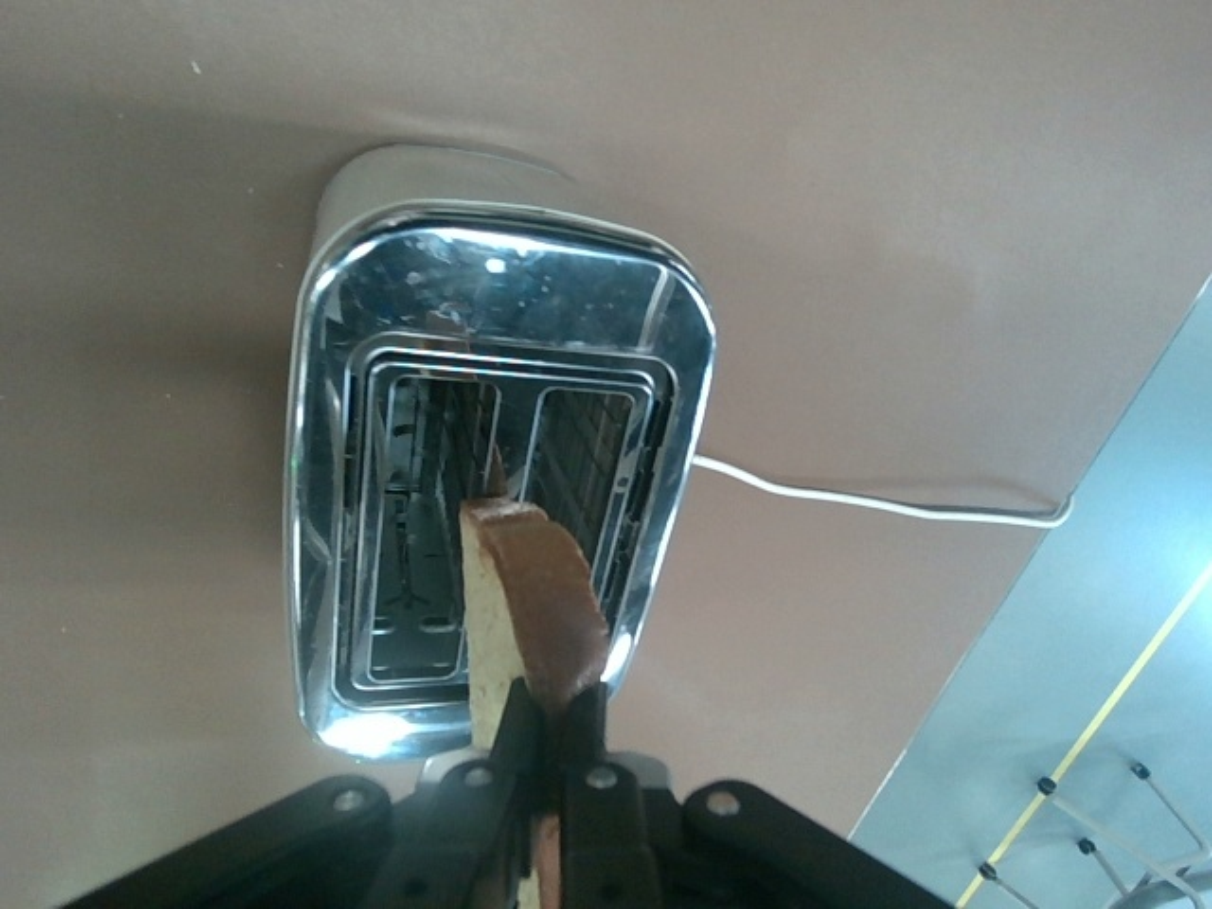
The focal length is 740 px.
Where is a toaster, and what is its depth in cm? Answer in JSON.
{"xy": [360, 341], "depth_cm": 23.9}
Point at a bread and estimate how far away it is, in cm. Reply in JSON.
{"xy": [531, 618], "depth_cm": 15.1}
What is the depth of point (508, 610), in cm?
15.2
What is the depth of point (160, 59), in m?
0.333
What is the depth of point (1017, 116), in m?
0.478
